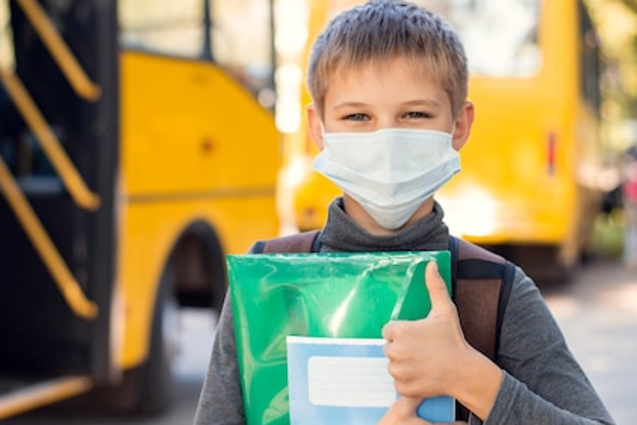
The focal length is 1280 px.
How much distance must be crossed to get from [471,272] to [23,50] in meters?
5.05

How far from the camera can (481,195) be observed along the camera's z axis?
1240 cm

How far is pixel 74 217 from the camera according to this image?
6189mm

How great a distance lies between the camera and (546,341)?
1892 mm

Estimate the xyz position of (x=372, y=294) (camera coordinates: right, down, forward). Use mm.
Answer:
(75, 112, 1752)

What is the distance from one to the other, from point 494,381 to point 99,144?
15.0 feet

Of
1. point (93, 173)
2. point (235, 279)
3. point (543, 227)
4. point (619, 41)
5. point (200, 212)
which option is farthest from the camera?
point (619, 41)

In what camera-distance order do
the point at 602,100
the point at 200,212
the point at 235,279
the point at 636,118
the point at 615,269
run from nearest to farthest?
1. the point at 235,279
2. the point at 200,212
3. the point at 615,269
4. the point at 602,100
5. the point at 636,118

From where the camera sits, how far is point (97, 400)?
7.50 metres

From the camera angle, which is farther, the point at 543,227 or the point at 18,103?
the point at 543,227

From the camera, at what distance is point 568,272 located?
1380cm

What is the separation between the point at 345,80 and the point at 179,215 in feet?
17.0

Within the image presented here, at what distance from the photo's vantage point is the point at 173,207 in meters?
6.94

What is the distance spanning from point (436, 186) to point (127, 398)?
5.25 meters

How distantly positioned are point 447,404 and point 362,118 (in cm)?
47

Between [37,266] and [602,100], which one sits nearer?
[37,266]

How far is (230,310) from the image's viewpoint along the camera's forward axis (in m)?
1.90

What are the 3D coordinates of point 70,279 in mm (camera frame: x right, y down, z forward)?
(-1185, 318, 6099)

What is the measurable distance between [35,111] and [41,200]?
46 centimetres

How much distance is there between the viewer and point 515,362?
1.89m

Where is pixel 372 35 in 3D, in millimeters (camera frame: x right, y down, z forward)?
(82, -265, 1915)

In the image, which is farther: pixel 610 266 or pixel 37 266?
pixel 610 266

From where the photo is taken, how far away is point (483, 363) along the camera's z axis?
1.71 m
